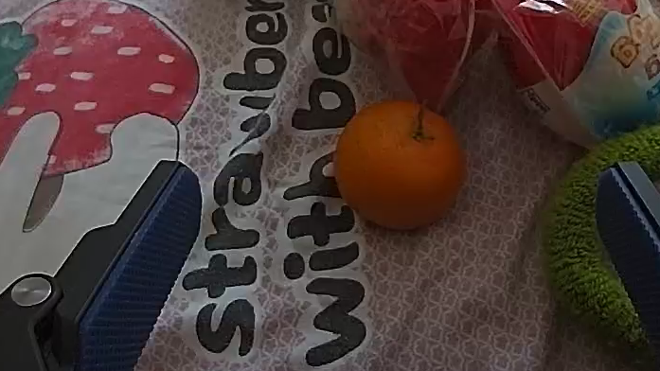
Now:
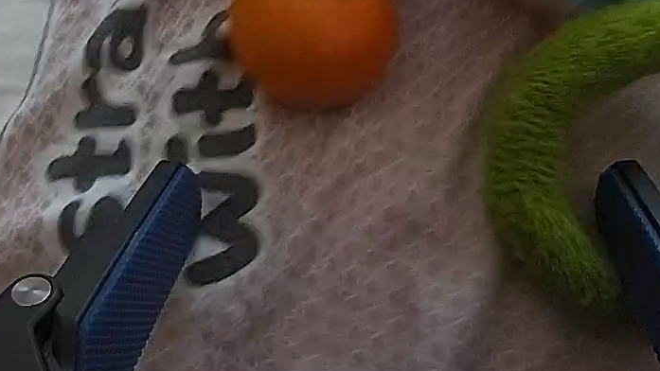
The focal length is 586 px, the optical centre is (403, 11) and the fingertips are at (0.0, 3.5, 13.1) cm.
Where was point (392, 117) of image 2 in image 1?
[464, 233]
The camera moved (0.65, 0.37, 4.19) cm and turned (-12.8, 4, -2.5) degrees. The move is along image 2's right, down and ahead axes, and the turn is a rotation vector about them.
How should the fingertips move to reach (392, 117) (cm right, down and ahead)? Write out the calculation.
In image 1: (464, 233)
Lens distortion: too large to triangulate
Depth ~ 13.0 cm
Right of the camera = (x - centre x) * depth / focal length = (392 - 403) * 13.0 / 586 = -0.2 cm
Down from the camera = (y - centre y) * depth / focal length = (117 - 11) * 13.0 / 586 = 2.4 cm
From the fingertips = (right, down, depth) - fingertips = (-0.2, 2.4, 13.0) - (0.0, 3.5, 13.1) = (-0.2, -1.1, -0.1) cm
Between the fingers? maybe
